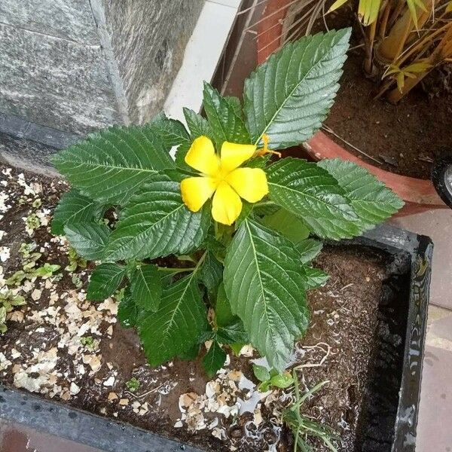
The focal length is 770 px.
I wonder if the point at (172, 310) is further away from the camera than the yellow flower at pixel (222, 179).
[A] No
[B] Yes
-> [B]
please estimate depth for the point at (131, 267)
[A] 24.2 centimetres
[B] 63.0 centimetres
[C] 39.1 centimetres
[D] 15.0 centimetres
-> [B]
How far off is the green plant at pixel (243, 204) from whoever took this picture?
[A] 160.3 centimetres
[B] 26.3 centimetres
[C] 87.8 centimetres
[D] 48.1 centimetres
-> [D]
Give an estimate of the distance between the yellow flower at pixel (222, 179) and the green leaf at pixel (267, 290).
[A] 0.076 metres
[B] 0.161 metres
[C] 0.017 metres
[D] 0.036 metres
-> [A]
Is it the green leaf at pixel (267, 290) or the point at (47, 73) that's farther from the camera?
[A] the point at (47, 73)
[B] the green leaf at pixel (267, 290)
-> [A]
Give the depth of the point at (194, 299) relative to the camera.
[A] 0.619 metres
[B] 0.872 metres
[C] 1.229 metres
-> [A]
